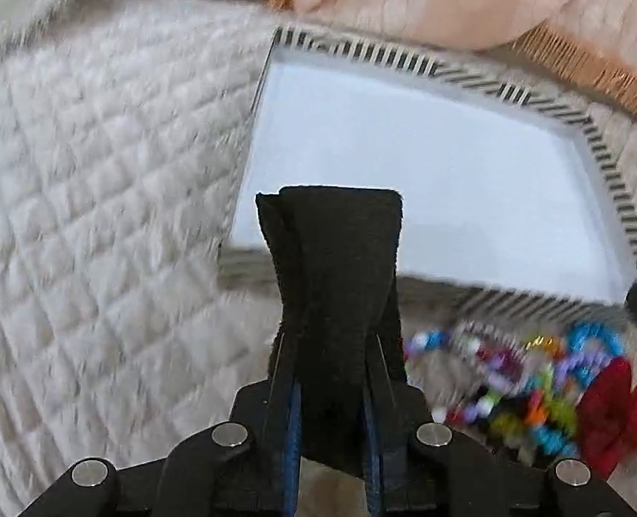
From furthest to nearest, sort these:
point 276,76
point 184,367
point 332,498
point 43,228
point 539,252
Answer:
point 276,76
point 539,252
point 43,228
point 184,367
point 332,498

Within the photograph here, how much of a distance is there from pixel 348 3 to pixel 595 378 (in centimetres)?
41.6

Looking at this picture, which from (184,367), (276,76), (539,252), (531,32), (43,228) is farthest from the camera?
(531,32)

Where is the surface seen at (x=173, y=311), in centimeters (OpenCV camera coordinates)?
(-8.2, 3.0, 24.7)

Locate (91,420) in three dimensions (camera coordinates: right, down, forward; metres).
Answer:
(-0.117, 0.085, 0.204)

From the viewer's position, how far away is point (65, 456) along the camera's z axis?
19.0 centimetres

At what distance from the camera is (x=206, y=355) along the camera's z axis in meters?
0.24

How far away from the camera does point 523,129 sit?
0.40 metres

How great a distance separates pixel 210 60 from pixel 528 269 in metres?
0.32

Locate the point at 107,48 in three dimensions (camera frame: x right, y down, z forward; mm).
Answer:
(-197, -193, 358)

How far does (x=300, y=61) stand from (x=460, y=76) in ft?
0.48

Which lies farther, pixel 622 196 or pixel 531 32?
pixel 531 32

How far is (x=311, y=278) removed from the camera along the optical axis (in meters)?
0.13

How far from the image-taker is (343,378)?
11.5 cm

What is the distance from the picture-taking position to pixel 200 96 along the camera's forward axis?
343mm

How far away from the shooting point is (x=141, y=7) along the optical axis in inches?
16.11

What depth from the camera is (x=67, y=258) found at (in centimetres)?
25.1

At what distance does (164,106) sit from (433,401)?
28.9 cm

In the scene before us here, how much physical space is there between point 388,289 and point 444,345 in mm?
152

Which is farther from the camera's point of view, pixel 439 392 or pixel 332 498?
pixel 439 392

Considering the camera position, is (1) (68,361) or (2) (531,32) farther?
(2) (531,32)

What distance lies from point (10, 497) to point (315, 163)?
0.954ft

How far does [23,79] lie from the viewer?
1.041 ft
